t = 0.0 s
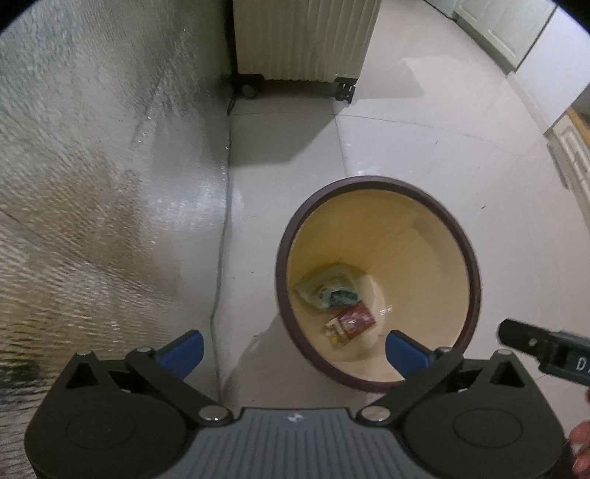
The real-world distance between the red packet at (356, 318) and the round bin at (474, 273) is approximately 25.2 centimetres.
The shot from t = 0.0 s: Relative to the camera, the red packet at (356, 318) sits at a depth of 49.7 centimetres.
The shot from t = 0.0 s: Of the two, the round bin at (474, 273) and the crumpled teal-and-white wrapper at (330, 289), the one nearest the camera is the round bin.
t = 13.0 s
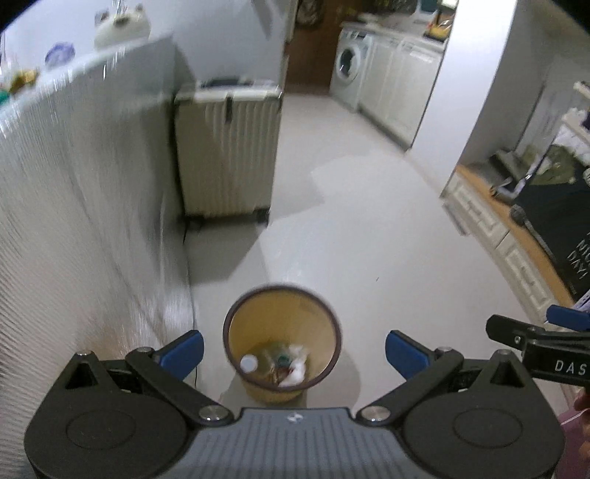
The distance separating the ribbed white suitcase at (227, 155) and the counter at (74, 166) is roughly 75.3 centimetres.
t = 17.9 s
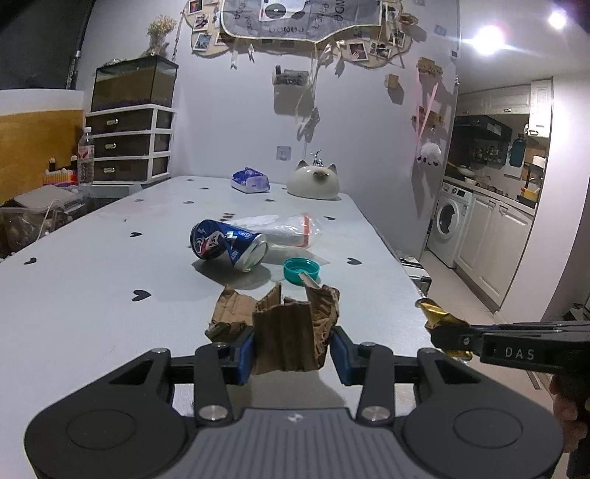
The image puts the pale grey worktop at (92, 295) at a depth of 26.8 centimetres.
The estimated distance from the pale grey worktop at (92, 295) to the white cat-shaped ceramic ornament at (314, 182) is 73.1 centimetres.
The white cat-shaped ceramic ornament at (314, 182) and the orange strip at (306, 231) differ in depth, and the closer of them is the orange strip.
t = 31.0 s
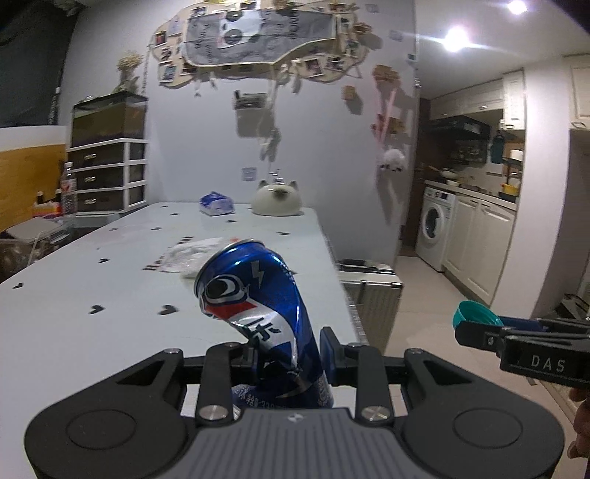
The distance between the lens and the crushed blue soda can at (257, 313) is 12.3 centimetres.
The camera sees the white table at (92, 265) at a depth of 45.8 centimetres.
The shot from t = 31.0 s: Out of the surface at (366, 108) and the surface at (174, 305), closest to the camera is the surface at (174, 305).
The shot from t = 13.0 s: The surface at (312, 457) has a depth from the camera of 4.7 centimetres.
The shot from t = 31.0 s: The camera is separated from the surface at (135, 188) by 98.1 centimetres.
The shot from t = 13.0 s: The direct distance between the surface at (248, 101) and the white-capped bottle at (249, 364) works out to 72.4 centimetres.
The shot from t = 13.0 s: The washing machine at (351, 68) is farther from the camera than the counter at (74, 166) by 192.5 centimetres.
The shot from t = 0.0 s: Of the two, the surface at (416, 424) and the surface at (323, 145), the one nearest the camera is the surface at (416, 424).
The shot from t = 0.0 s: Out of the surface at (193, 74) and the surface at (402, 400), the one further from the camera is the surface at (193, 74).
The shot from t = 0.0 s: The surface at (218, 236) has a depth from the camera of 49.0 centimetres.
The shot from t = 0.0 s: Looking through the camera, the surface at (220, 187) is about 49.0 centimetres away.
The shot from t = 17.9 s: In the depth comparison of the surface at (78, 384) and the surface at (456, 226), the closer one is the surface at (78, 384).
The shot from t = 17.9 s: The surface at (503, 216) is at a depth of 175.1 centimetres.
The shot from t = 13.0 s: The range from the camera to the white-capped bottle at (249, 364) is 51.8 centimetres.
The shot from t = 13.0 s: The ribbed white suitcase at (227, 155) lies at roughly 84.7 centimetres from the camera.
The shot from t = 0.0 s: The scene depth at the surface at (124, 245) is 17.3 centimetres.
